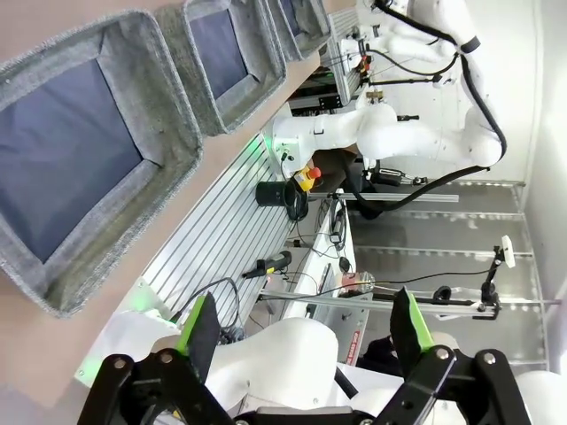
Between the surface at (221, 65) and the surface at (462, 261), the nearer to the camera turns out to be the surface at (221, 65).
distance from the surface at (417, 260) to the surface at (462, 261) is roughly 0.47 m
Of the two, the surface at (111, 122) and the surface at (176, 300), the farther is the surface at (176, 300).
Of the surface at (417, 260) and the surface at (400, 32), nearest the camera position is the surface at (400, 32).
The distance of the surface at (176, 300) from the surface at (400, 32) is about 2.42 m.
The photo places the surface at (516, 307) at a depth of 2.26 m.
